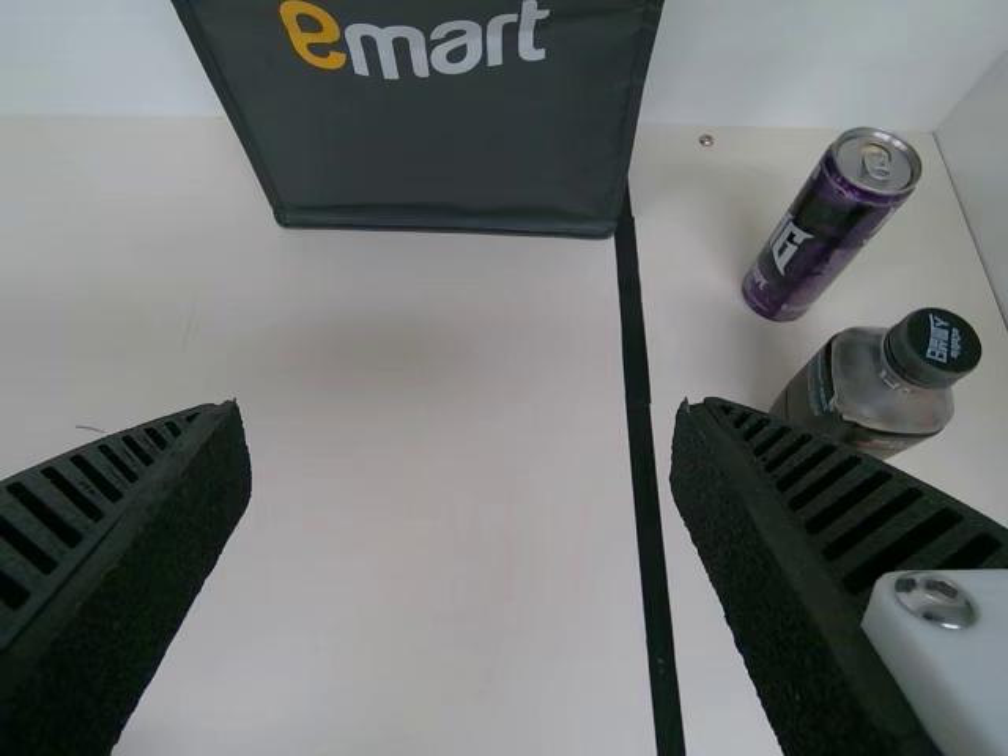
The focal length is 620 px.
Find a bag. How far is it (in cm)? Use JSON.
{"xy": [383, 114], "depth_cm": 40.5}
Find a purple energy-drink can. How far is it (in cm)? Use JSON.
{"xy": [867, 174], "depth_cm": 37.5}
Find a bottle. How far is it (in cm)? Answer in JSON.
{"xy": [873, 392], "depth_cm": 33.5}
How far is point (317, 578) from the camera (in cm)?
41.2
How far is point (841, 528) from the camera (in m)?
0.076
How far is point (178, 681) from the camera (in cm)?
38.4
